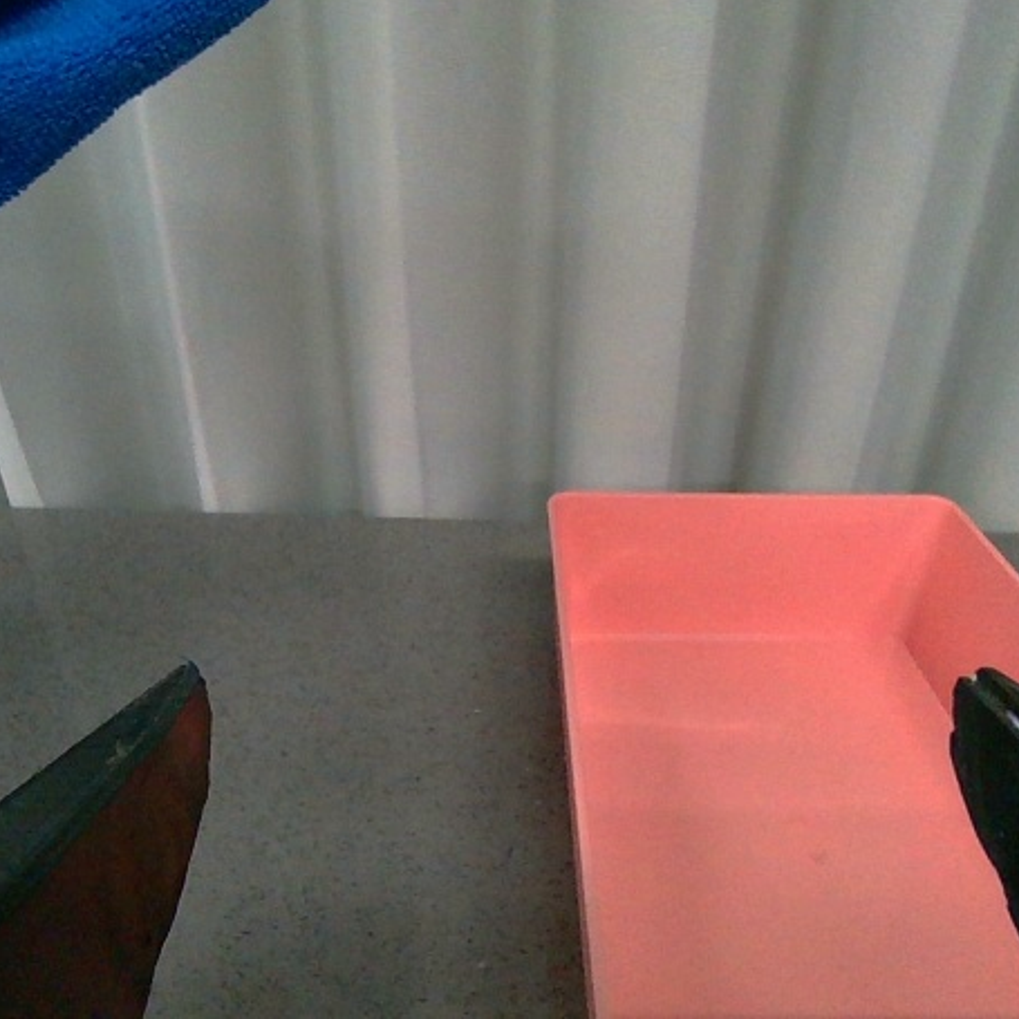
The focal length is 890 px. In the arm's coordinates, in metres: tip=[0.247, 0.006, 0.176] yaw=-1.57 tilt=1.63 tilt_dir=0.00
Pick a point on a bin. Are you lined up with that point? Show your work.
Bin: at (782, 776)
Where the gripper would land if it went straight down: below the image
Offset right in the image ≈ 0.142 m
Offset up in the image ≈ 0.278 m
Image right, in the arm's axes = (cos(yaw), sin(yaw)) = (cos(-1.57), sin(-1.57)) = (0.001, -1.000)
Image up, in the arm's axes = (-sin(yaw), cos(yaw)) = (1.000, 0.001)
Move = offset right × image right + offset up × image up = 0.142 × (0.001, -1.000) + 0.278 × (1.000, 0.001) = (0.278, -0.142) m
Target = tip + move = (0.247, 0.006) + (0.278, -0.142) = (0.525, -0.136) m
Distance to move = √(0.278² + (-0.142)²) = 0.312 m
Lined up (within 0.02 m)? 0.312 ≥ 0.02, so no
